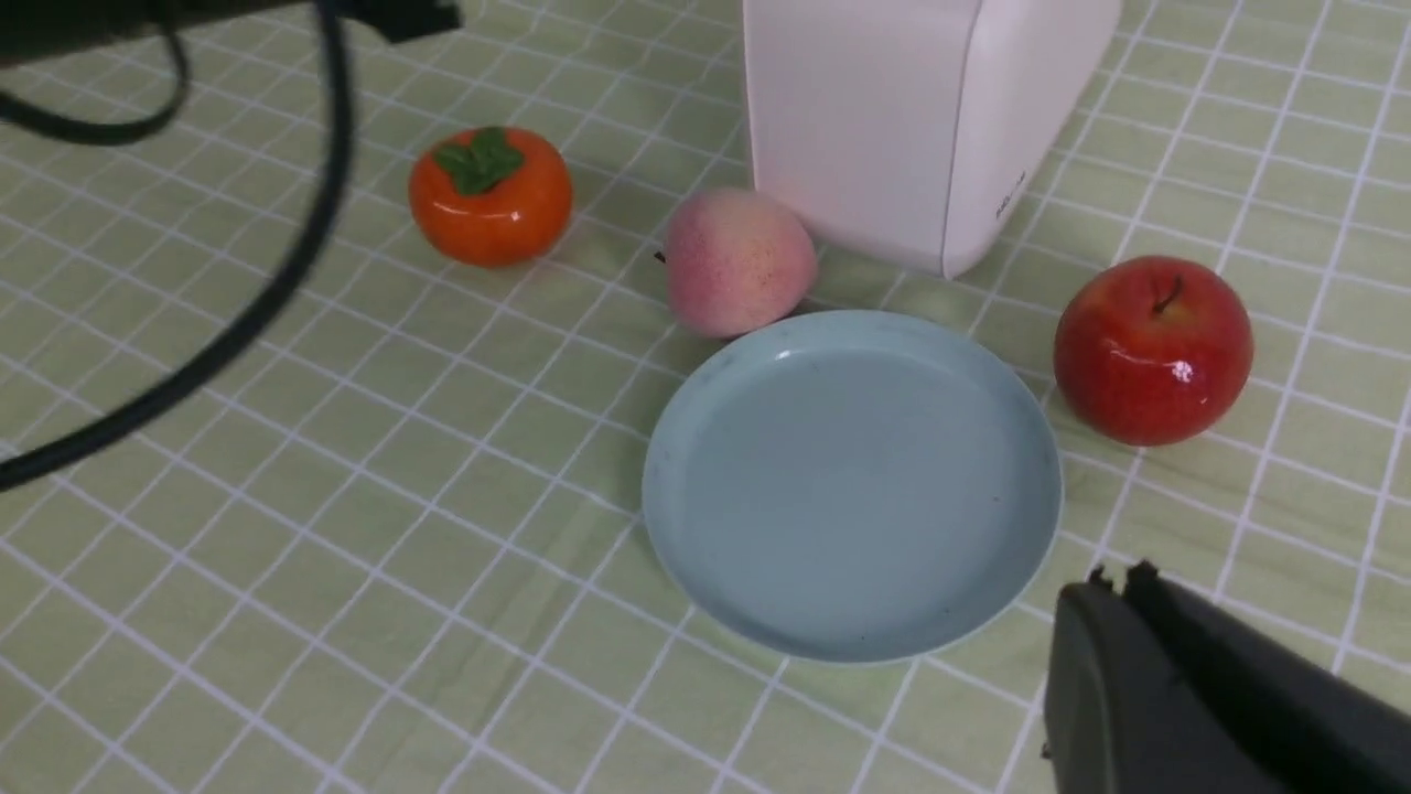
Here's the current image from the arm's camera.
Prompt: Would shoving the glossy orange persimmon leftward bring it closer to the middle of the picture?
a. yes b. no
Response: b.

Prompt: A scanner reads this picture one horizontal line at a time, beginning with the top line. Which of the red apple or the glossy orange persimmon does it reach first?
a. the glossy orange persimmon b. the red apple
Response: a.

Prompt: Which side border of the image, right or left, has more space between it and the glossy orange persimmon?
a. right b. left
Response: a.

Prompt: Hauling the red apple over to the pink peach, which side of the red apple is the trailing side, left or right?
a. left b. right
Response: b.

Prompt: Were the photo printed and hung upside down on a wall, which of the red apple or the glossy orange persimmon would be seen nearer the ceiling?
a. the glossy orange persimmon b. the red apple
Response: b.

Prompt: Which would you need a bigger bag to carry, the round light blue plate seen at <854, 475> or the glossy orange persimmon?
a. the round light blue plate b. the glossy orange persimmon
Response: a.

